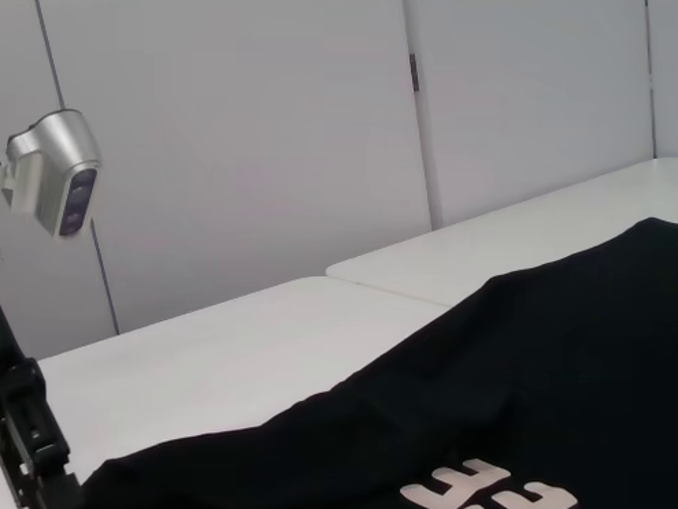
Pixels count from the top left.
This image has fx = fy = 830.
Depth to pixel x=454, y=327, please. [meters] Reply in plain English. The distance between the lens and pixel x=454, y=327 is 0.645 meters.
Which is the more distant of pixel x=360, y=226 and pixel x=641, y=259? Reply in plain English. Of the two, pixel x=360, y=226 and pixel x=641, y=259, the farther is pixel x=360, y=226.
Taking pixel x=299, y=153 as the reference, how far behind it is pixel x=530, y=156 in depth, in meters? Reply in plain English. The depth offset of pixel x=530, y=156 relative to pixel x=299, y=153 is 0.177 meters.
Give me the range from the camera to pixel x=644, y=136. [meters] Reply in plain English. Pixel x=644, y=136 is at a depth of 1.179 meters.
